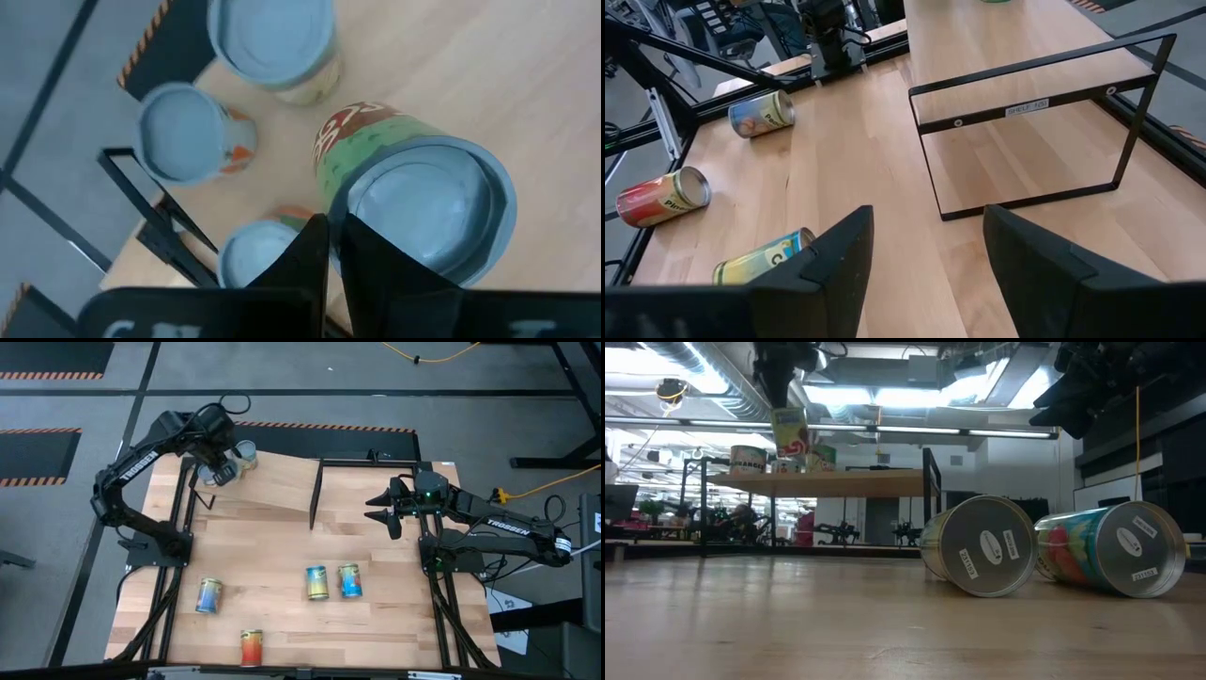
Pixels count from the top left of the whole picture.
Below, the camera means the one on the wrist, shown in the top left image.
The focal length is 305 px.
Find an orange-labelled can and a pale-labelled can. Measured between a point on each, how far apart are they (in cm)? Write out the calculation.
Orange-labelled can: pixel (183, 131), depth ≈ 20.3 cm
Pale-labelled can: pixel (272, 42), depth ≈ 15.9 cm
Gap across the image ≈ 7.6 cm
Depth gap = 20.3 - 15.9 = 4.4 cm
Distance = sqrt(gap across the image^2 + depth gap^2) = sqrt(7.6^2 + 4.4^2) = 8.8 cm
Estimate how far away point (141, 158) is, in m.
0.198
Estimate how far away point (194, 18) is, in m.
1.261
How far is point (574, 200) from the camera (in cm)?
32.5
